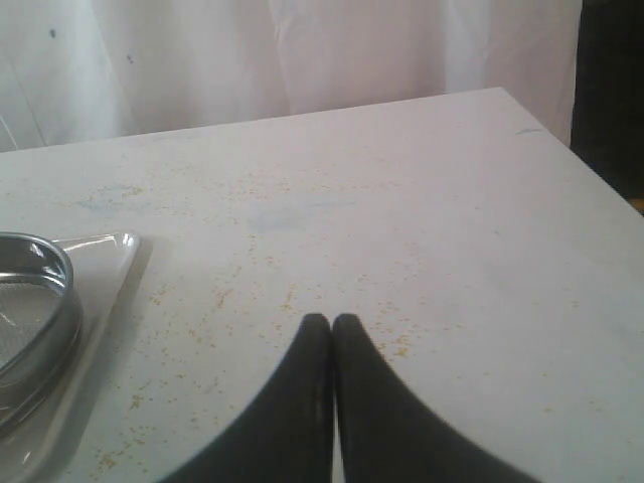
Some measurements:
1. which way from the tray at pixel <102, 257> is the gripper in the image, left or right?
Right
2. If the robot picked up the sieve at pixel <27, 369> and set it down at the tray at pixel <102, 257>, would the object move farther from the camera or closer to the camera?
Farther
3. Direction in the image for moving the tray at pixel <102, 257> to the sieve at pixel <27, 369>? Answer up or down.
Down
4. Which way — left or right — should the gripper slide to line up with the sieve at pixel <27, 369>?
Left
